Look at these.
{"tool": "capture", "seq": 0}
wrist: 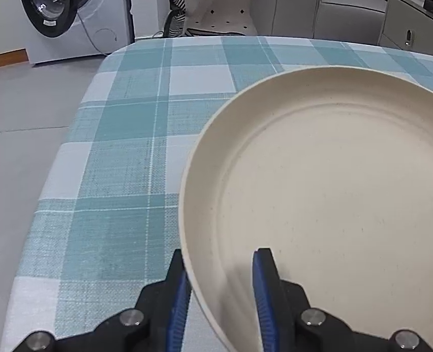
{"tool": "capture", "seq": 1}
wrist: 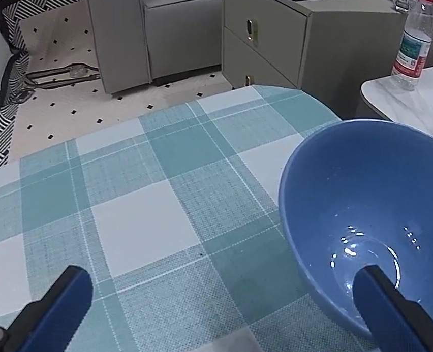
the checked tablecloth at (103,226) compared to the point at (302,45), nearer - the checked tablecloth at (103,226)
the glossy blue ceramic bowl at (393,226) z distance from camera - 22.1 cm
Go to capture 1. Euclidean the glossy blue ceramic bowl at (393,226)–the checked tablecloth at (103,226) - 24.3 cm
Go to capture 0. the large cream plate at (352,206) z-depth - 15.0 cm
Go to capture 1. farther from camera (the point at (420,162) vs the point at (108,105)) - the point at (108,105)
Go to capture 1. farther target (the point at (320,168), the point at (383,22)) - the point at (383,22)
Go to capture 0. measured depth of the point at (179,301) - 8.9 cm
